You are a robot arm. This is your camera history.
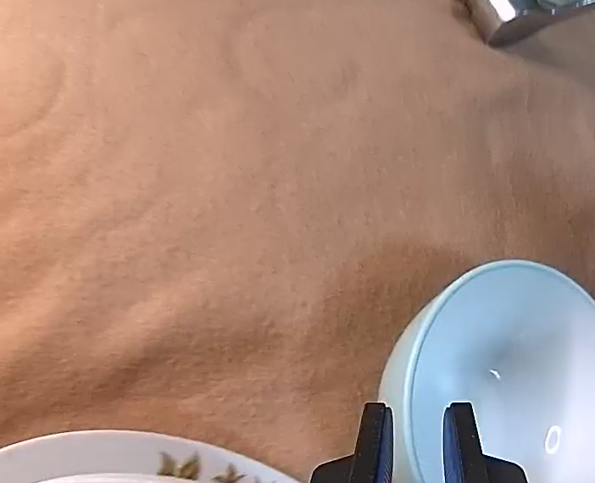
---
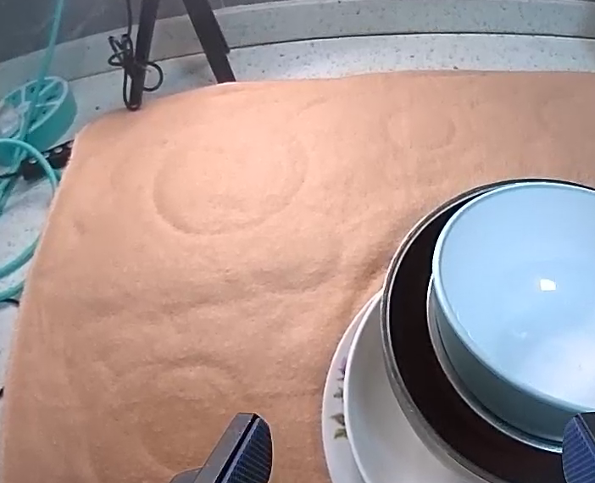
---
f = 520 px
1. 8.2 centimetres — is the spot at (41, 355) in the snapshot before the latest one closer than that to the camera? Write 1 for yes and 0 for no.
0
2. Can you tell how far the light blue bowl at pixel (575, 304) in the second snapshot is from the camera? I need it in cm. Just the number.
17.3
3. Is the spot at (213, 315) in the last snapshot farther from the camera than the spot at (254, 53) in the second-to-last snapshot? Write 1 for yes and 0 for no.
1
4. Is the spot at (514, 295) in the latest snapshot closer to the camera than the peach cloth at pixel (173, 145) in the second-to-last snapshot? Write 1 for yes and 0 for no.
1
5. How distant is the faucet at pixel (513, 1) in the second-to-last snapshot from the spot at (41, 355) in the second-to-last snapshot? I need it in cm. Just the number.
29.5
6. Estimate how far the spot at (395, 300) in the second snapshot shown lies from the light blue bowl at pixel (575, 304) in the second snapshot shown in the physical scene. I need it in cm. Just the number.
6.8
